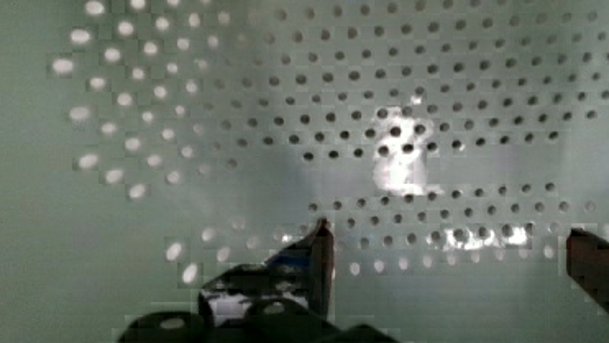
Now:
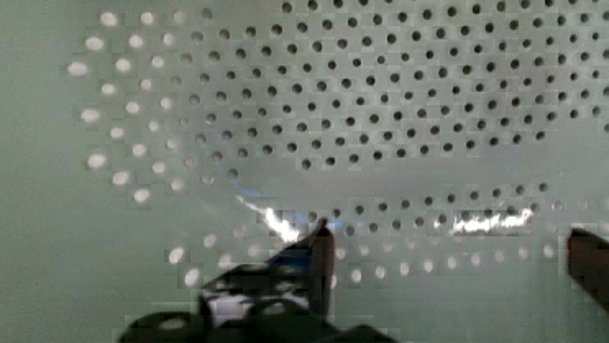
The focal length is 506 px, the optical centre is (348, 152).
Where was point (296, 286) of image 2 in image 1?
on the gripper
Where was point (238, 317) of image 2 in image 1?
on the gripper
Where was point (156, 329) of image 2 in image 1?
on the gripper
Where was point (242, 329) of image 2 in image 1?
on the gripper
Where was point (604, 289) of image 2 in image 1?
on the gripper
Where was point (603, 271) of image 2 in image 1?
on the gripper
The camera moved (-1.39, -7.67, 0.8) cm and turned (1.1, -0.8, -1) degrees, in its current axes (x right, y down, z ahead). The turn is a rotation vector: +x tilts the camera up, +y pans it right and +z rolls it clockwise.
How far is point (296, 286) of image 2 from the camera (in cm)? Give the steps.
Match in image 1: it moves with the camera, so can't triangulate
Estimated depth ≈ 11.5 cm
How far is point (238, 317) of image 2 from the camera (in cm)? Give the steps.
Match in image 1: it moves with the camera, so can't triangulate
Estimated depth ≈ 10.5 cm
